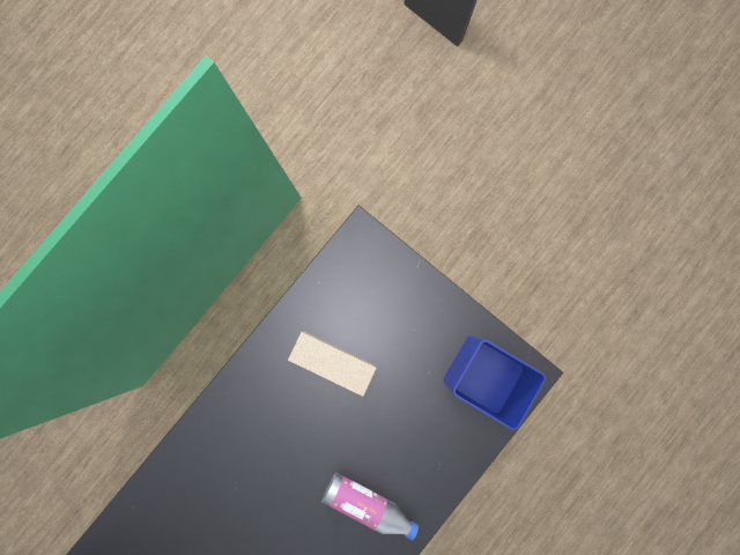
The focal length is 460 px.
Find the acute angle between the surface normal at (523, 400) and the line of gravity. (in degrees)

90

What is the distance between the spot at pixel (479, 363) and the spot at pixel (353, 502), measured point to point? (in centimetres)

36.7

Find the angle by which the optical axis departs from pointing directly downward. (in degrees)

3

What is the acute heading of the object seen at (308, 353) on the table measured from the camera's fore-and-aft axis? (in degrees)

66

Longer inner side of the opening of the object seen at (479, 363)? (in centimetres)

12.9

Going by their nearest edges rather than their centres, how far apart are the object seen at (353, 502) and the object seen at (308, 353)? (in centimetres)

16.0

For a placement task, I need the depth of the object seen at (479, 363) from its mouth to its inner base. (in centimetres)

11.4

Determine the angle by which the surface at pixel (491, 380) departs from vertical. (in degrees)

90

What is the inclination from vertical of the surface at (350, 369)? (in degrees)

90

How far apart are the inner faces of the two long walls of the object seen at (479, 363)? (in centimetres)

11.0

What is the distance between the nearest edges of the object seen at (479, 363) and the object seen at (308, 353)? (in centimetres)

14.1

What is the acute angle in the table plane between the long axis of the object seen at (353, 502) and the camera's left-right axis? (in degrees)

27

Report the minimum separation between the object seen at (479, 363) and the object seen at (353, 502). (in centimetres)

25.0

